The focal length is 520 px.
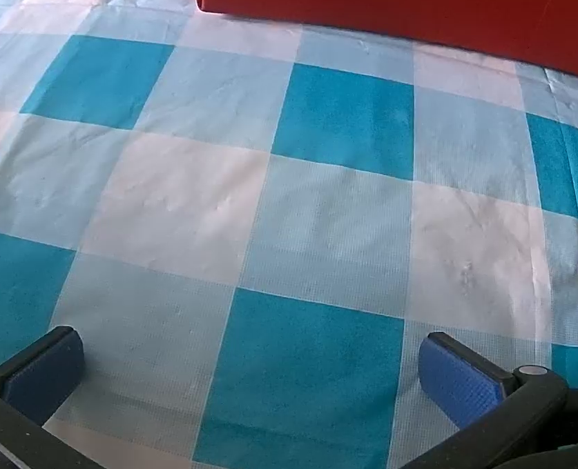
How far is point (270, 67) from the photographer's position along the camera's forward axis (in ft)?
0.712

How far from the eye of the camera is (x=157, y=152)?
0.615 feet

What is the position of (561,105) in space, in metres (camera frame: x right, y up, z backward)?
(0.134, 0.062, -0.223)

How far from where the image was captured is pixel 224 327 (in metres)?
0.154

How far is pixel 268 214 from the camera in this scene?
0.176 m

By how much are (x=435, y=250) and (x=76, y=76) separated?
166 mm

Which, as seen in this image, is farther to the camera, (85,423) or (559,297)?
(559,297)

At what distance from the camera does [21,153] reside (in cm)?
18.3

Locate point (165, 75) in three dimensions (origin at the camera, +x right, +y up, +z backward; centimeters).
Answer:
(-5.2, 6.8, -21.0)

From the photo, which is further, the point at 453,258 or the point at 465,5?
the point at 465,5

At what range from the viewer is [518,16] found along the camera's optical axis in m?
0.216

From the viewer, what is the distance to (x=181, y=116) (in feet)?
0.648

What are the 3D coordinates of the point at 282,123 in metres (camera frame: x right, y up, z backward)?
(-0.002, 0.043, -0.199)

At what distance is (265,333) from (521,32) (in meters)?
0.191

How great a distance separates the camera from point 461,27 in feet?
0.743

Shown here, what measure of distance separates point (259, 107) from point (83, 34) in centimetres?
10.2

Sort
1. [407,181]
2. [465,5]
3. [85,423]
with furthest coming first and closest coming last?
[465,5] > [407,181] > [85,423]

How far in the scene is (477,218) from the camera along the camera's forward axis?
0.182 m

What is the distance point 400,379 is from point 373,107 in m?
0.113

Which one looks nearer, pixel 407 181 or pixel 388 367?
pixel 388 367

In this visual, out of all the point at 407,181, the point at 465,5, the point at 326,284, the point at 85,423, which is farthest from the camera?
the point at 465,5

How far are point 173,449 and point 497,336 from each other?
10.7 centimetres

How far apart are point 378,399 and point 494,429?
7.1 cm
